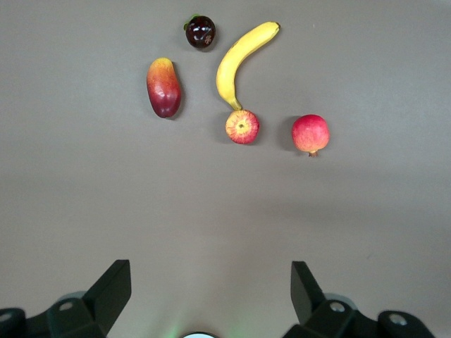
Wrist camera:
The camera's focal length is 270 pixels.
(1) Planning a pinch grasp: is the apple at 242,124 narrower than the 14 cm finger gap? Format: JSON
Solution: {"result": true}
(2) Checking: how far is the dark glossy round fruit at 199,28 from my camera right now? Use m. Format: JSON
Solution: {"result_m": 0.532}
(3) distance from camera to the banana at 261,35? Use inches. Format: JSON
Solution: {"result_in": 21.4}
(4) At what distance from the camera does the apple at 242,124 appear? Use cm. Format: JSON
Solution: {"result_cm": 55.0}
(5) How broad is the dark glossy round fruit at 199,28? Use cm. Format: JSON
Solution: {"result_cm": 5.9}
